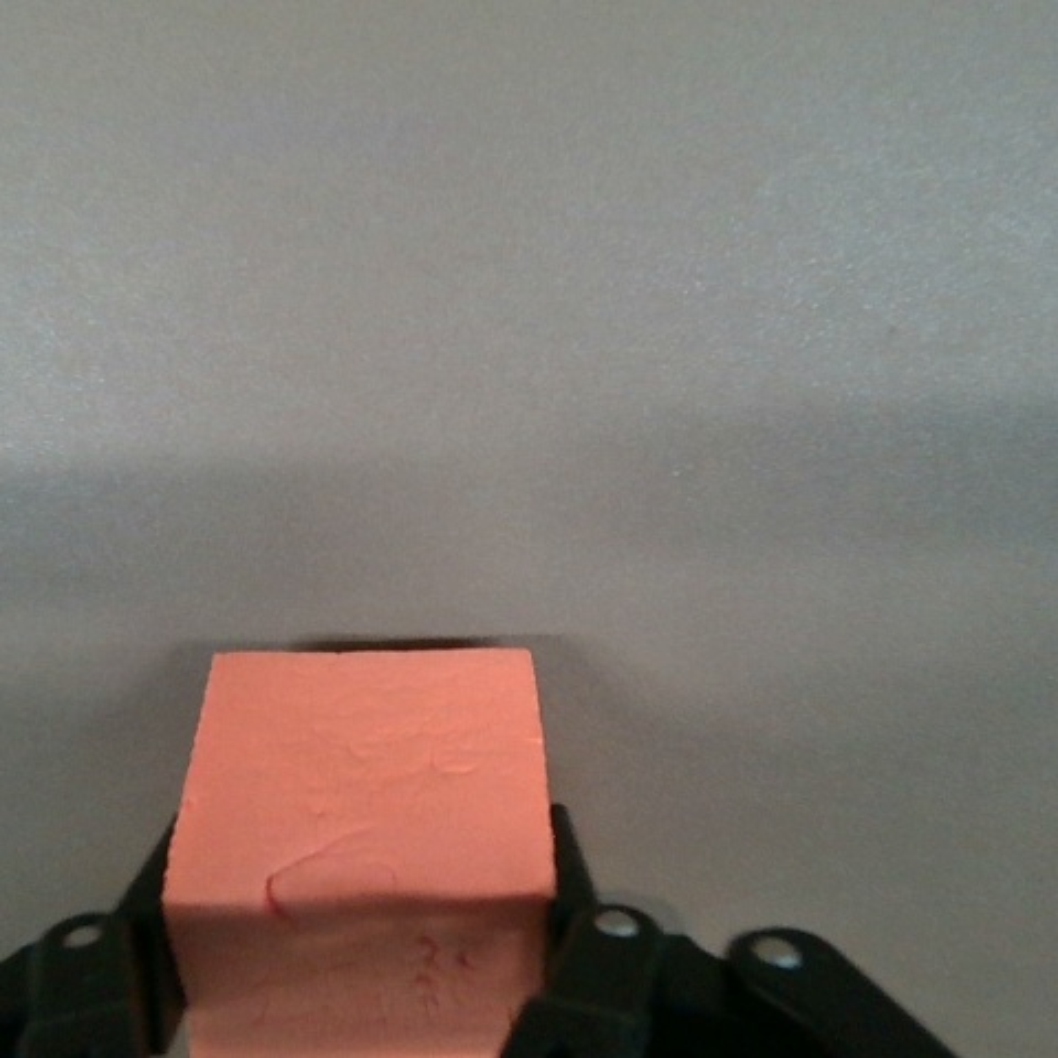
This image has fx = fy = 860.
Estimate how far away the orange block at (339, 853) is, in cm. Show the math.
True size: about 5.7 cm
Edge pixels: (170, 853), (552, 853)
Size in the image = 552 - 170 = 382 px
Depth = focal length * true size / size in the image = 860 * 5.7 / 382 = 12.8 cm
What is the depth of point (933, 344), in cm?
17.2
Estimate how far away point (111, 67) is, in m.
0.170
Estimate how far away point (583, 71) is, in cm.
16.7
